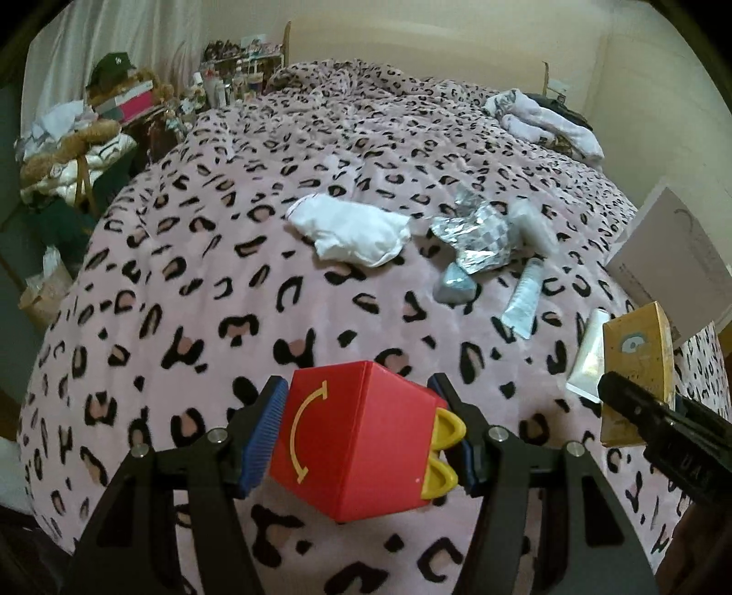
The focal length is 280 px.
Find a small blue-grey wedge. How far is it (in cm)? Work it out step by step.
Position in the image: (455, 286)
Edges: (440, 303), (468, 274)
Apparent size = sqrt((468 - 440)^2 + (303 - 274)^2) = 40 px
True size ≈ 3.9 cm
Distance = focal length * true size / apparent size = 280 * 3.9 / 40 = 27.3 cm
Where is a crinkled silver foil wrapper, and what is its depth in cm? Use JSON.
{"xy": [476, 236], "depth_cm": 27.1}
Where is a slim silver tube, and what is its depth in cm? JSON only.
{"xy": [524, 295], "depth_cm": 25.8}
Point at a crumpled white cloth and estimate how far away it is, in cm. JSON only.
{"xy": [352, 229], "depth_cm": 26.1}
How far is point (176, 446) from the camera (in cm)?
16.4
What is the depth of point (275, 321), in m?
0.233
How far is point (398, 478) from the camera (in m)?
0.072
